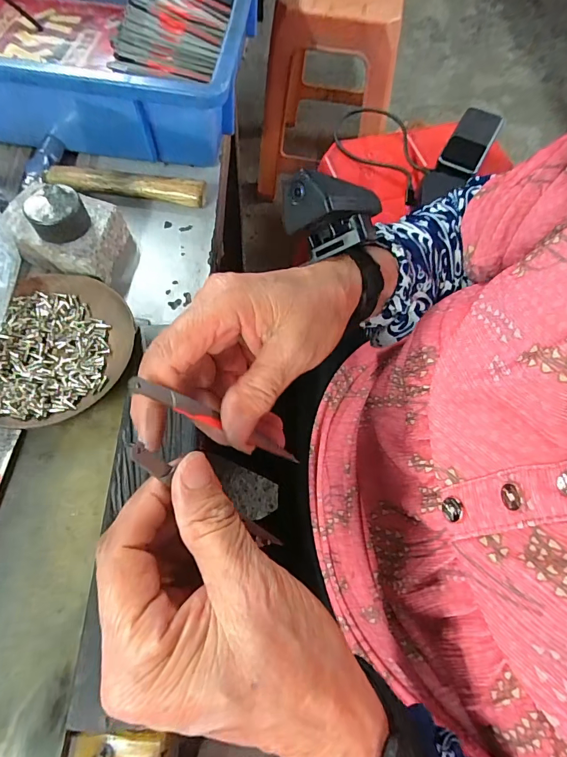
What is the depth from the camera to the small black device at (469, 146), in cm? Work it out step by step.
Edges: (487, 111), (454, 172)
Physical span across the view: about 9.2 cm
Apparent span = sqrt((487 - 454)^2 + (172 - 111)^2) = 69 px
Focal length: about 410 px
Distance = focal length * physical span / apparent span = 410 * 9.2 / 69 = 54.7 cm
